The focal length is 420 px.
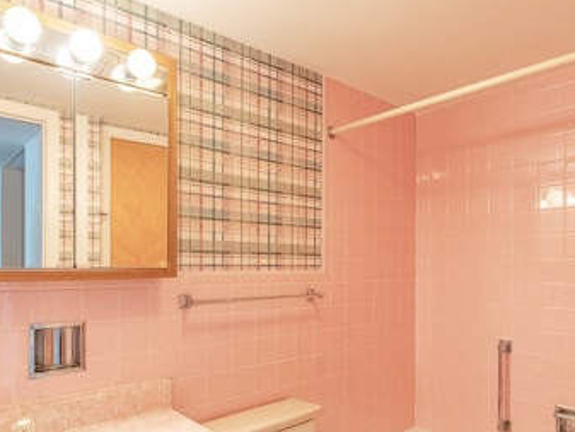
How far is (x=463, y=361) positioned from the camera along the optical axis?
7.21 ft

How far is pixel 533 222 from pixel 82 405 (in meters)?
2.03

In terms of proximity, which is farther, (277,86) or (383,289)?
(383,289)

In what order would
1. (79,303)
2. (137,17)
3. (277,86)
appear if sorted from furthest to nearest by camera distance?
1. (277,86)
2. (137,17)
3. (79,303)

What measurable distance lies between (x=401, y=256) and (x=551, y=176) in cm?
80

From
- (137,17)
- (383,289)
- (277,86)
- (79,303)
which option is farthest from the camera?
(383,289)

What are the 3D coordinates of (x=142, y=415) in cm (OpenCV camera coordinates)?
(-47, 65, 130)

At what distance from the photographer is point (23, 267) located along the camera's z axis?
3.72 ft

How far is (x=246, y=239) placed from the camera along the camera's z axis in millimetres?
1709

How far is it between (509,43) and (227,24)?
113 cm

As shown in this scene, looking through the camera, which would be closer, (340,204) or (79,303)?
(79,303)

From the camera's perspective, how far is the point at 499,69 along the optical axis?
203cm

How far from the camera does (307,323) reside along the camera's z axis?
1865 millimetres

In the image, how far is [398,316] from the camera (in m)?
2.31

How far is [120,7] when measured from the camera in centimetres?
147

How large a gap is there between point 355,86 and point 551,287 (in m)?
1.34

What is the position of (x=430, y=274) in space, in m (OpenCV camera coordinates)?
(0.81, 0.34, 2.39)

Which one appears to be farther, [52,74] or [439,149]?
[439,149]

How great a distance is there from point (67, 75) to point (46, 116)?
0.46 ft

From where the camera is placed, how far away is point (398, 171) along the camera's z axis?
7.89ft

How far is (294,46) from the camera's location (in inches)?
71.5

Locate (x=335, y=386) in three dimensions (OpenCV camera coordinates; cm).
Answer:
(23, 82, 194)

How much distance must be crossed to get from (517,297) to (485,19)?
1.25 meters
